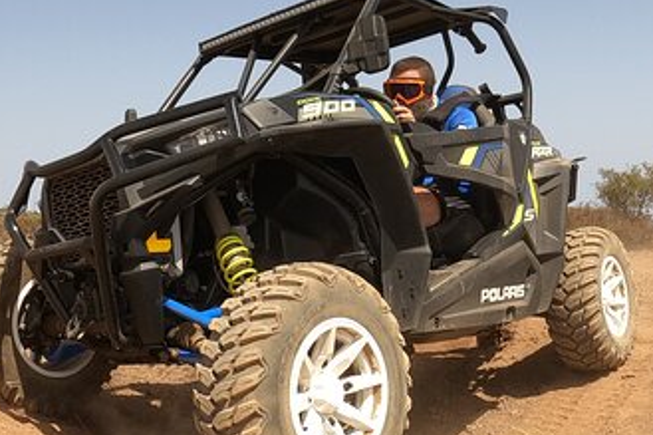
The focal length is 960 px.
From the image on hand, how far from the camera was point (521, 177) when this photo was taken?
597 cm

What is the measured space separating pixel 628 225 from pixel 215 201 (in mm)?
19662

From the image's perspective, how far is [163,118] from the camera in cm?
447

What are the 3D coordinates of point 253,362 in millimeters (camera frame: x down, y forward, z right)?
(565, 3755, -284)

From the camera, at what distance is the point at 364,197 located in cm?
486

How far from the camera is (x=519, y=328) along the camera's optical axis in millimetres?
8317

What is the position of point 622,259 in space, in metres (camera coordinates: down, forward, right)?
(0.31, 7.08, 2.22)

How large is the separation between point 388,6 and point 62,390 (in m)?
2.91

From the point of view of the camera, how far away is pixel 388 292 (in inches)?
190

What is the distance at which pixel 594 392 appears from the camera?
6570 mm

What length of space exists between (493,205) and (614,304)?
5.27 ft

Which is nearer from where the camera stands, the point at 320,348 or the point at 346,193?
the point at 320,348

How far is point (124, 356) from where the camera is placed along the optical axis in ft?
15.8

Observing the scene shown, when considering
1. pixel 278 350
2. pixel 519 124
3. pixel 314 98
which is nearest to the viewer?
pixel 278 350

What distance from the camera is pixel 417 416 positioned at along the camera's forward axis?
21.6 feet

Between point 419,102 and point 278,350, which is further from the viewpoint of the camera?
point 419,102

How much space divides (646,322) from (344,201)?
6016 mm

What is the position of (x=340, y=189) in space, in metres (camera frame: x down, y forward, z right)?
(-0.14, 4.79, 0.07)

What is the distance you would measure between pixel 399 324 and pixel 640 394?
2216 millimetres

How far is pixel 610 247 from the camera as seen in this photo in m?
6.99

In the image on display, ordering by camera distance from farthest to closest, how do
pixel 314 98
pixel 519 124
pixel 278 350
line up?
pixel 519 124
pixel 314 98
pixel 278 350

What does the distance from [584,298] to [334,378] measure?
9.74ft

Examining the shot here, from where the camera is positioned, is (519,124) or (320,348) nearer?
(320,348)
